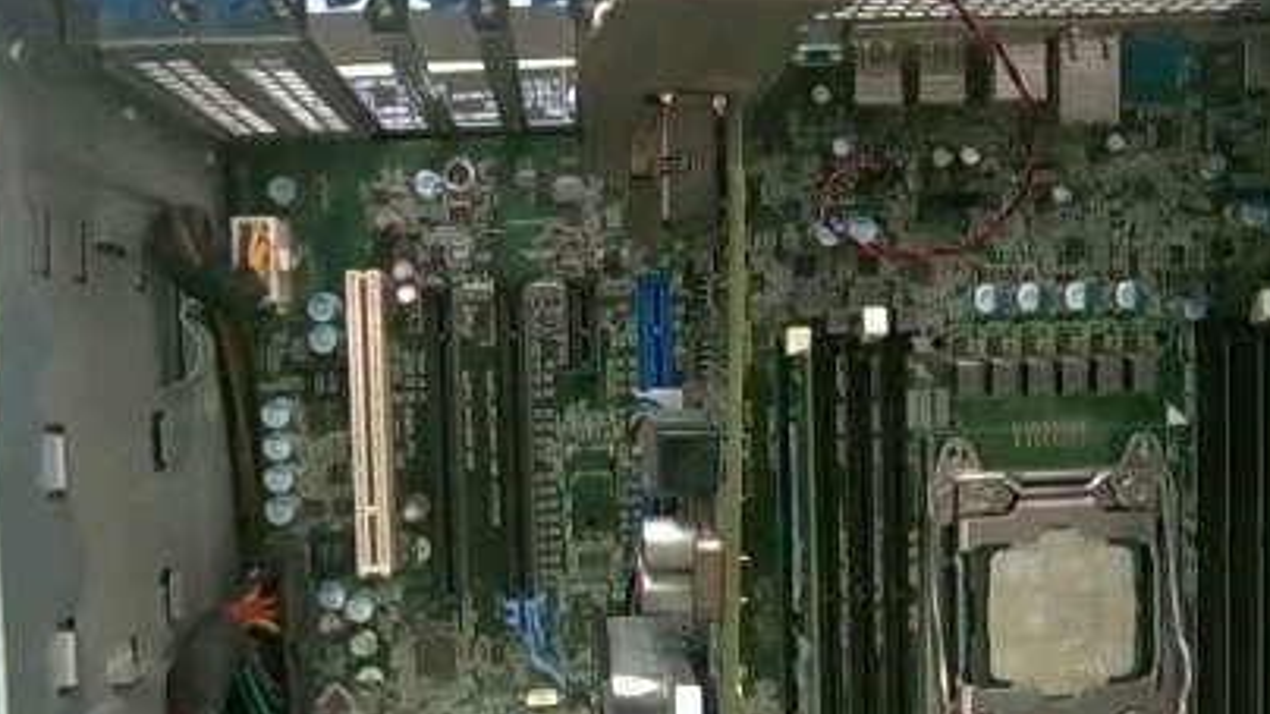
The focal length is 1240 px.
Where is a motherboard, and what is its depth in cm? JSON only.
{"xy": [1042, 548], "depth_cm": 35.9}
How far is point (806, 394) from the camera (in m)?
0.33
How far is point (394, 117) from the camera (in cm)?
33.1
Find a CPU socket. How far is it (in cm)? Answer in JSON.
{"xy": [1057, 640], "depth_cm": 35.9}
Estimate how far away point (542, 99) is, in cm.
31.8
